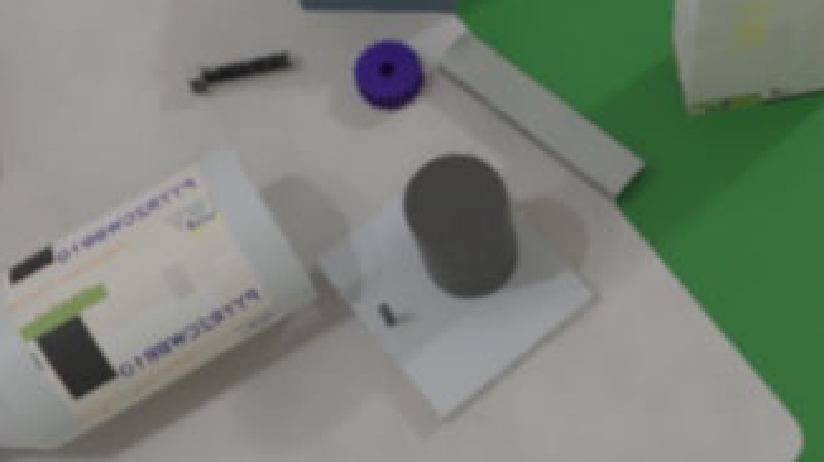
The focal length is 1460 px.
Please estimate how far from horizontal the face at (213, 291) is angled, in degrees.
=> 45 deg
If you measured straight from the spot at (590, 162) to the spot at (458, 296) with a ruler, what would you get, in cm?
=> 7.6 centimetres
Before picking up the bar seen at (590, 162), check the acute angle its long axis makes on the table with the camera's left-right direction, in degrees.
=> 42 deg
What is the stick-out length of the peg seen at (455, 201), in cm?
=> 5.7 centimetres
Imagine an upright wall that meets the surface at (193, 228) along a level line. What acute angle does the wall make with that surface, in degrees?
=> 86 deg
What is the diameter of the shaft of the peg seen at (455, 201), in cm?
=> 3.8 centimetres
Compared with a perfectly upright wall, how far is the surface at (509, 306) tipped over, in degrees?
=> 90 deg
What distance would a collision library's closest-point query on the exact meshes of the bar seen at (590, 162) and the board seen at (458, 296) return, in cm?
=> 2.2 centimetres
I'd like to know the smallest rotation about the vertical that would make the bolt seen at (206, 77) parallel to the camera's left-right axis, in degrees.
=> 9 deg
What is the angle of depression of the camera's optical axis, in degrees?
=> 68 deg
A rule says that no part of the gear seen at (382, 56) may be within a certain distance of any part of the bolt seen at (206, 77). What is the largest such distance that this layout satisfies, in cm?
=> 2.8 centimetres
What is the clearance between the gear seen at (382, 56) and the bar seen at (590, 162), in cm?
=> 0.6 centimetres
